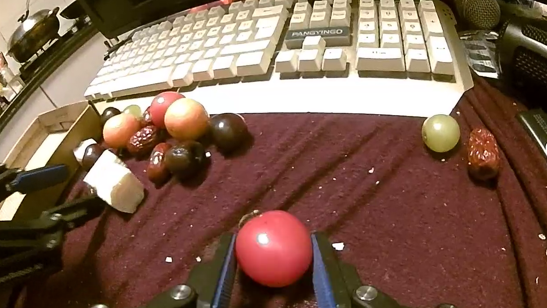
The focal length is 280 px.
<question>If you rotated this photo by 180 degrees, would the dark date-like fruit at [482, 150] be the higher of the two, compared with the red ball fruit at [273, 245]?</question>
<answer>No.</answer>
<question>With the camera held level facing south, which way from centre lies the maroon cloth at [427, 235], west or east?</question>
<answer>West.</answer>
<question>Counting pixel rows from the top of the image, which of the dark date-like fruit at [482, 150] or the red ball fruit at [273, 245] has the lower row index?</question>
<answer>The dark date-like fruit.</answer>
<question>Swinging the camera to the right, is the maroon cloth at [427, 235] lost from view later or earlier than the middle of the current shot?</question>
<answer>Later.</answer>
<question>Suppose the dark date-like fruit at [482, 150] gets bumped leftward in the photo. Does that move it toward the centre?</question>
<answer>Yes.</answer>
